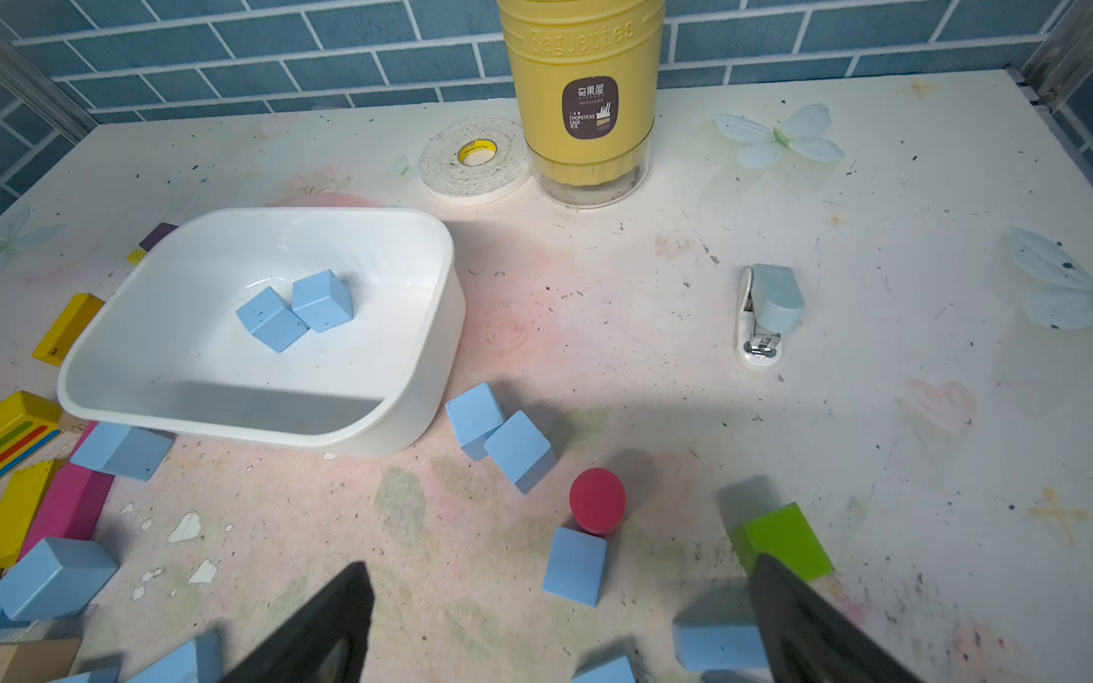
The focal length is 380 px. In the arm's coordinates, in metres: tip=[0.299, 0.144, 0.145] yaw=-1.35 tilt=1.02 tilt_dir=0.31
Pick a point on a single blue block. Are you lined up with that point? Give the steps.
Single blue block: pixel (575, 567)
Spot straight below the gripper: (589, 592)
Gap right in the image ≈ -0.007 m
Gap up in the image ≈ 0.011 m
Image right, in the arm's axes = (cos(yaw), sin(yaw)) = (cos(-1.35), sin(-1.35)) = (0.219, -0.976)
Image up, in the arm's axes = (-sin(yaw), cos(yaw)) = (0.976, 0.219)
Move = gap right · image right + gap up · image up = -0.007 · (0.219, -0.976) + 0.011 · (0.976, 0.219) = (0.009, 0.009) m
New position = tip + move = (0.299, 0.144) + (0.009, 0.009) = (0.308, 0.153) m
Distance to move = √(0.009² + 0.009²) = 0.013 m
Lined up (within 0.02 m)? 0.013 < 0.02, so yes
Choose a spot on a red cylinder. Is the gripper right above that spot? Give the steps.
Red cylinder: pixel (596, 501)
Spot straight below the gripper: (589, 592)
Gap right in the image ≈ 0.007 m
Gap up in the image ≈ 0.038 m
Image right, in the arm's axes = (cos(yaw), sin(yaw)) = (cos(-1.35), sin(-1.35)) = (0.219, -0.976)
Image up, in the arm's axes = (-sin(yaw), cos(yaw)) = (0.976, 0.219)
Move = gap right · image right + gap up · image up = 0.007 · (0.219, -0.976) + 0.038 · (0.976, 0.219) = (0.039, 0.001) m
New position = tip + move = (0.299, 0.144) + (0.039, 0.001) = (0.338, 0.145) m
Distance to move = √(0.039² + 0.001²) = 0.039 m
Lined up (within 0.02 m)? 0.039 ≥ 0.02, so no
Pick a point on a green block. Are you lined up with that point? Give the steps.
Green block: pixel (787, 541)
Spot straight below the gripper: (589, 592)
Gap right in the image ≈ 0.096 m
Gap up in the image ≈ 0.020 m
Image right, in the arm's axes = (cos(yaw), sin(yaw)) = (cos(-1.35), sin(-1.35)) = (0.219, -0.976)
Image up, in the arm's axes = (-sin(yaw), cos(yaw)) = (0.976, 0.219)
Move = gap right · image right + gap up · image up = 0.096 · (0.219, -0.976) + 0.020 · (0.976, 0.219) = (0.041, -0.089) m
New position = tip + move = (0.299, 0.144) + (0.041, -0.089) = (0.340, 0.055) m
Distance to move = √(0.041² + (-0.089)²) = 0.098 m
Lined up (within 0.02 m)? 0.098 ≥ 0.02, so no
